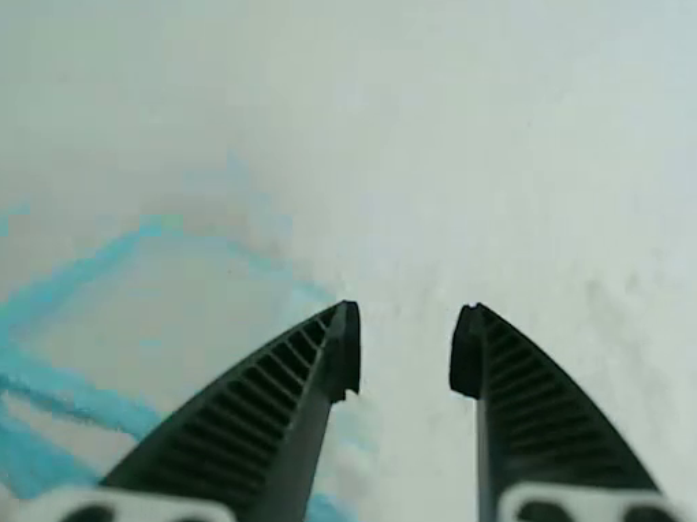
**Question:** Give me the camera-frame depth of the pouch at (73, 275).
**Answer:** ~41.5 cm

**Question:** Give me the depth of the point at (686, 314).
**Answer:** ~31.9 cm

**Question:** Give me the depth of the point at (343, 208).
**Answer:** ~38.4 cm

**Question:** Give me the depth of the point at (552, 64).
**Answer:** ~37.8 cm

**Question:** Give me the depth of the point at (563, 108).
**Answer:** ~36.8 cm

